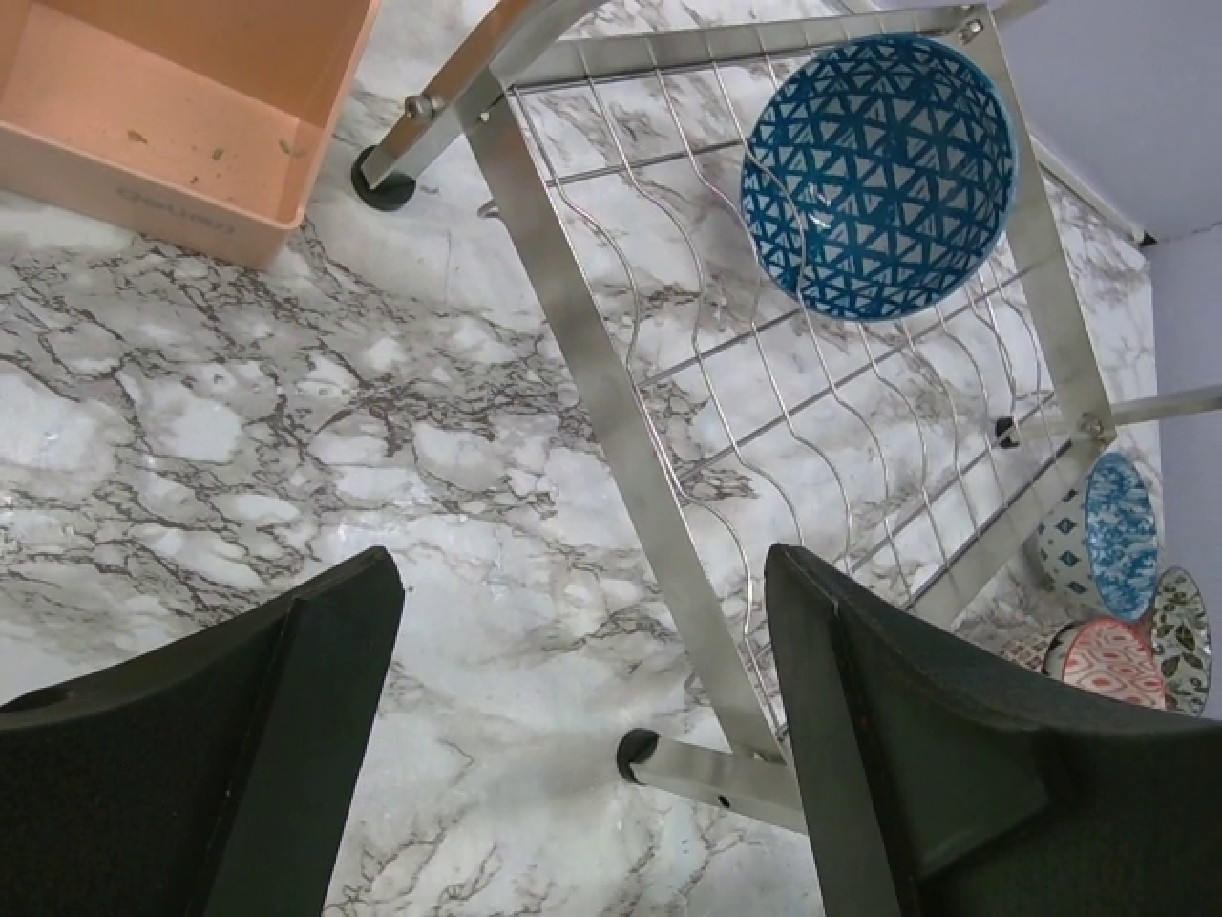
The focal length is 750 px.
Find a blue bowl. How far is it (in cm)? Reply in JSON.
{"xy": [881, 167], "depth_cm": 35.6}
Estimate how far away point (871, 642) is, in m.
0.093
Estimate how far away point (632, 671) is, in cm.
33.5
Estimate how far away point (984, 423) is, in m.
0.535
